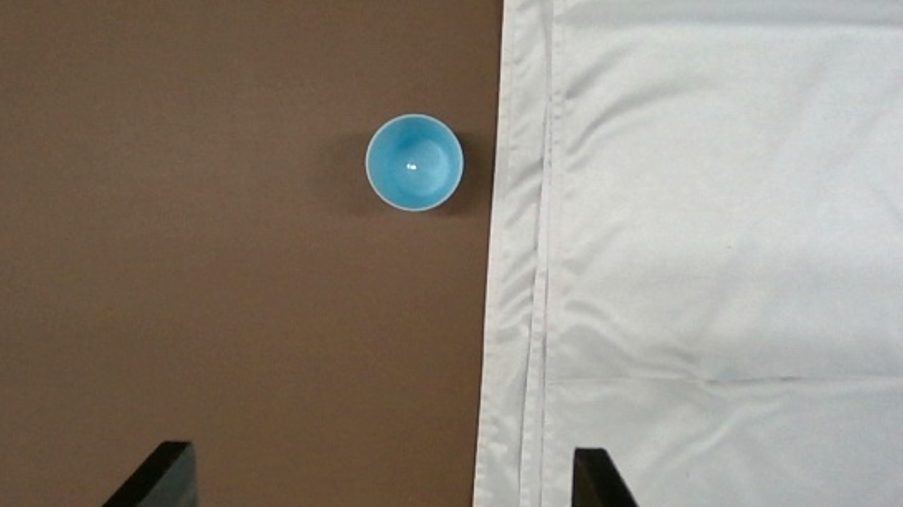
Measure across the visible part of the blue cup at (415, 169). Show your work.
True size ≈ 8.1 cm
Endpoints: (415, 115), (415, 211)
Size in the image = 211 - 115 = 96 px
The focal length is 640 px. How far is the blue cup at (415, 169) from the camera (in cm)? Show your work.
Depth = focal length · true size / size in the image = 640 · 8.1 / 96 = 54.0 cm
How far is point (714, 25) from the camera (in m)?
0.563
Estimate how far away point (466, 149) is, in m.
0.584
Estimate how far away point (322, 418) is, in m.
0.602
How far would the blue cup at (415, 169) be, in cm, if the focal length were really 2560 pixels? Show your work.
Depth = focal length · true size / size in the image = 2560 · 8.1 / 96 = 216.0 cm
